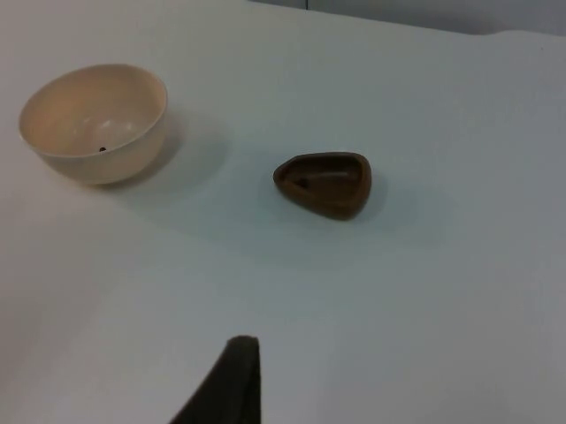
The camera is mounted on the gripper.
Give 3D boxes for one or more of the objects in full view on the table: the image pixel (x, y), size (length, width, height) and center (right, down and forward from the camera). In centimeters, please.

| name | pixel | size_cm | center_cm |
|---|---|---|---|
| brown wooden dish | [334, 185] | [9.3, 6.7, 2.4] | [4.0, -2.8, 52.8] |

